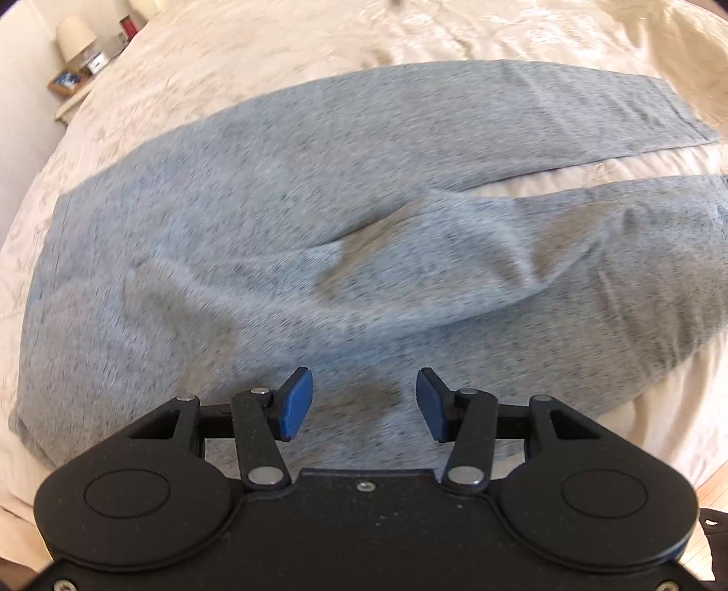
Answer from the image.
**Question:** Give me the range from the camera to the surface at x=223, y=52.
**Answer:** 0.421 m

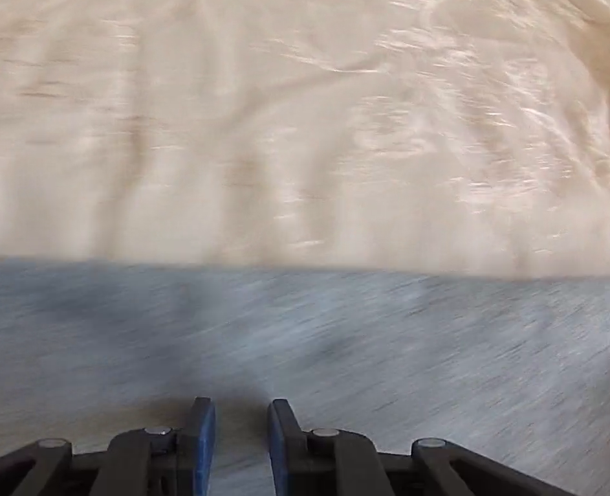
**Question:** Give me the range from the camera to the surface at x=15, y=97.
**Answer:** 0.214 m

